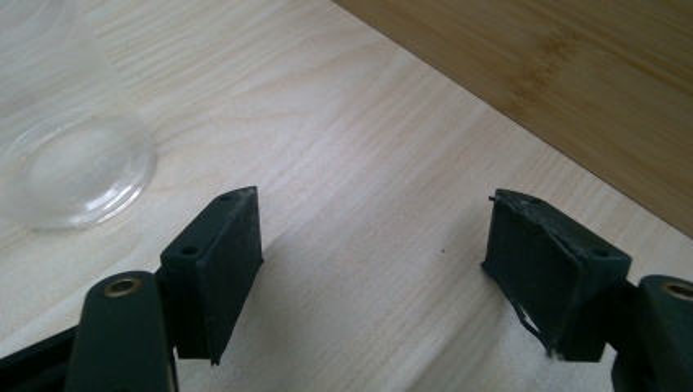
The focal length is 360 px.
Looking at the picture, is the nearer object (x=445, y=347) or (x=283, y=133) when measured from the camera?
(x=445, y=347)

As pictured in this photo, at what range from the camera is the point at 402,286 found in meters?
0.101

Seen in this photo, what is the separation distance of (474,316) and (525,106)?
74 mm

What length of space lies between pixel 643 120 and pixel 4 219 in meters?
0.194

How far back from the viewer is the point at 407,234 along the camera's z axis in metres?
0.109

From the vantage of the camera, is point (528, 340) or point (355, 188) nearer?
point (528, 340)

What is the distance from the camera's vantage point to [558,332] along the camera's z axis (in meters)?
0.069

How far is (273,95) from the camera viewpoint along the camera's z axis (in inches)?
5.43

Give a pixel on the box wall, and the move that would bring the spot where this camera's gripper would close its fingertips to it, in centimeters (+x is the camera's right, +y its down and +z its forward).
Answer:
(572, 74), offset (5.8, -4.4, -0.9)

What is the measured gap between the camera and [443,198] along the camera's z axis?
4.53 inches

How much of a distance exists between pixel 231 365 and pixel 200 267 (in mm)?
44

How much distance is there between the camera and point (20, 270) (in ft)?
0.342

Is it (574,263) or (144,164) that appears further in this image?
(144,164)

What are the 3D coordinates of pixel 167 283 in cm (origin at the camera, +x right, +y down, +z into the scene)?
(-3.2, 1.6, 6.4)

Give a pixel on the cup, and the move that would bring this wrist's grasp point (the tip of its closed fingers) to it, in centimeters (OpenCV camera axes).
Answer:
[61,155], offset (-10.9, -2.1, 0.9)

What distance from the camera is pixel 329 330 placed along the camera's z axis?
9.6 cm

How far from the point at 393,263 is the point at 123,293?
0.224 ft

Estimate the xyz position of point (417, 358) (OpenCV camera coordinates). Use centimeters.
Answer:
(1.8, 4.2, 9.2)

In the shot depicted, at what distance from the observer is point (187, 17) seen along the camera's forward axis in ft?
0.534
